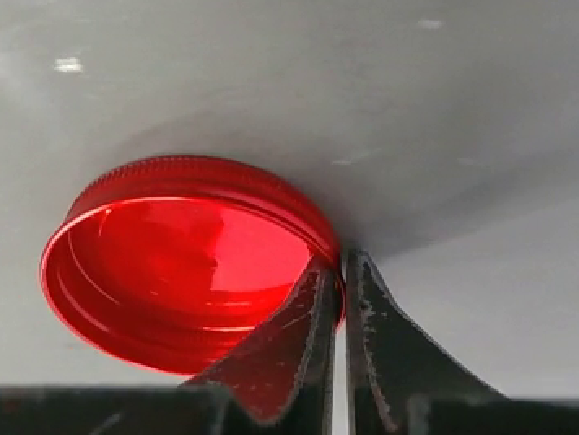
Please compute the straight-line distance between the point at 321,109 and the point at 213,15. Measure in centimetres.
3 centimetres
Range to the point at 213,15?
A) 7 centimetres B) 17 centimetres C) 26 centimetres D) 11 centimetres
D) 11 centimetres
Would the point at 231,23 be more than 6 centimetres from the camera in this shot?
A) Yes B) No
A) Yes
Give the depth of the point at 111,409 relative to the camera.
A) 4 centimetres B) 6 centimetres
A) 4 centimetres
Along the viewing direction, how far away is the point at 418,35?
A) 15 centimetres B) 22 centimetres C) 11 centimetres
C) 11 centimetres
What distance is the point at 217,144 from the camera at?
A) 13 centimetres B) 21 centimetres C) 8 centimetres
A) 13 centimetres
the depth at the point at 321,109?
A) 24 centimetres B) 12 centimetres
B) 12 centimetres
